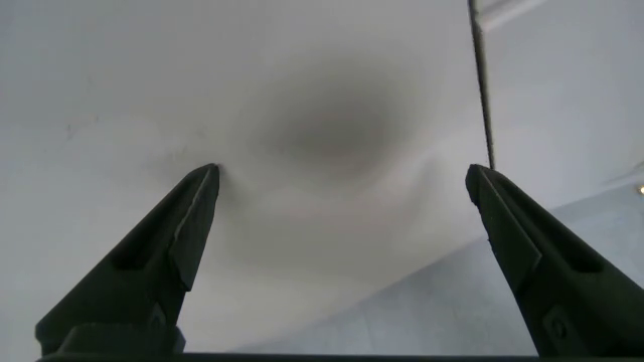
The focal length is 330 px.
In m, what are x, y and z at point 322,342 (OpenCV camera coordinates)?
(0.003, 0.331, 0.669)

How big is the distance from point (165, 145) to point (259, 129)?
0.118 ft

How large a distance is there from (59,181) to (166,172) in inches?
1.51

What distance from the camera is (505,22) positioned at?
0.399 feet

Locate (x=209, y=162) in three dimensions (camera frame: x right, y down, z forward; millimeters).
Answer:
(-46, -7, 137)

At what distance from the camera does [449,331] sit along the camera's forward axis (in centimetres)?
55.5

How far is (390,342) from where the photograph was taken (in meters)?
0.603

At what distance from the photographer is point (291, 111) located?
130mm

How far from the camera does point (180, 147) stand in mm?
128

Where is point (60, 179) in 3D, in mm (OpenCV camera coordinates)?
(-99, 0, 125)

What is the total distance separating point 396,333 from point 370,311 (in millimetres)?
63

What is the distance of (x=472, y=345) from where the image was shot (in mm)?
531

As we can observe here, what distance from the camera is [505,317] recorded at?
0.519 metres

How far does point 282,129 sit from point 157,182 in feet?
0.184

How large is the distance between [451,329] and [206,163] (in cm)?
55.9

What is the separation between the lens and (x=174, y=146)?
127 mm

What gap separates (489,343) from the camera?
1.705 ft
